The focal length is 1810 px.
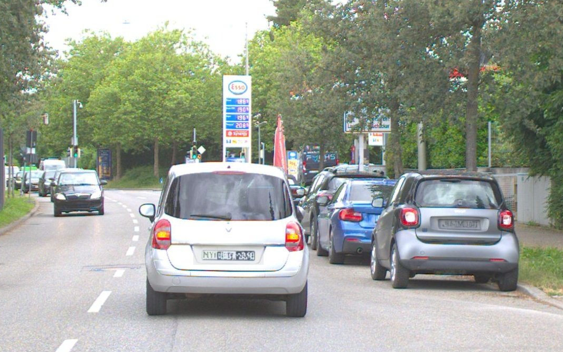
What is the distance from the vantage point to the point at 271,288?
17.5 metres

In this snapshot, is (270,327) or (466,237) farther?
(466,237)

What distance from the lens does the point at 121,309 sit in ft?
63.3

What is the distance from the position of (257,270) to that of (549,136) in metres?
24.9

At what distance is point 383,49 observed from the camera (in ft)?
136

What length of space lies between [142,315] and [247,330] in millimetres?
2091

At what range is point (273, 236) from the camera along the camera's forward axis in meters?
17.5

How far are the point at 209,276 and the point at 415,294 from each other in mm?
5244

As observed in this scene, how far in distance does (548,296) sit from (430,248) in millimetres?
1746

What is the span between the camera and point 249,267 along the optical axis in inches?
686

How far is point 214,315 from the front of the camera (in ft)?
59.4

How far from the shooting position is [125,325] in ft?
56.4

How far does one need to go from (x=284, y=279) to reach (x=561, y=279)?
713 centimetres

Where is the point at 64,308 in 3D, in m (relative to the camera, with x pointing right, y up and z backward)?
(-2.34, -1.42, -19.46)

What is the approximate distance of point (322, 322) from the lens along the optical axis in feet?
58.1

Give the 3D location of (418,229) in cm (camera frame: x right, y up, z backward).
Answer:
(177, -69, -2341)

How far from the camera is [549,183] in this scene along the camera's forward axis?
44.1 metres

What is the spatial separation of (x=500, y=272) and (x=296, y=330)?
7.62 meters

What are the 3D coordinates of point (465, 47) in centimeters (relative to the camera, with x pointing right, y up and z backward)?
(366, 254, -3600)
